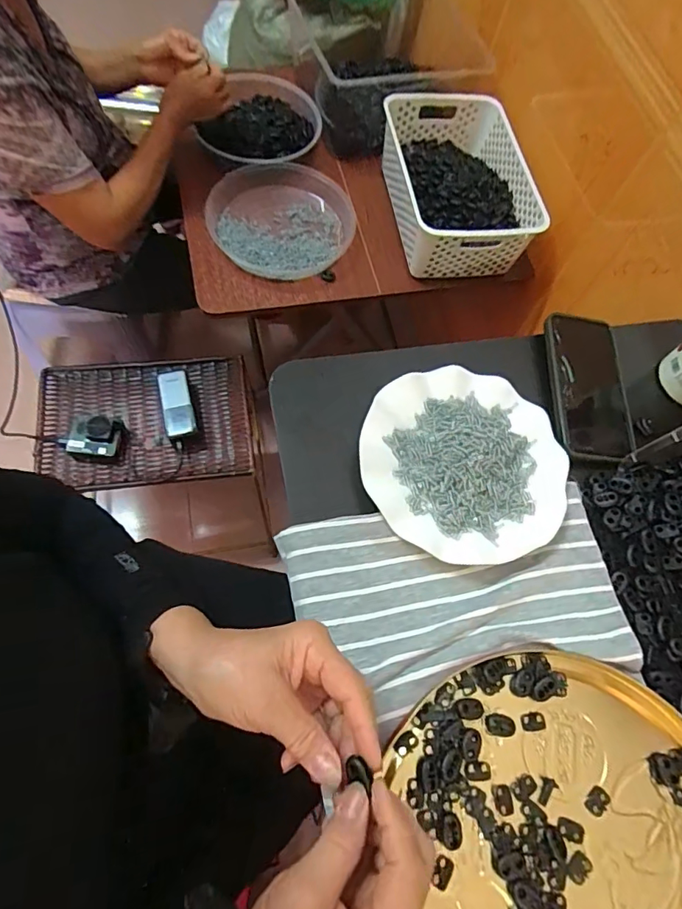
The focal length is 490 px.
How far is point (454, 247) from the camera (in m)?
0.766
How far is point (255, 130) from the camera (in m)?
0.841
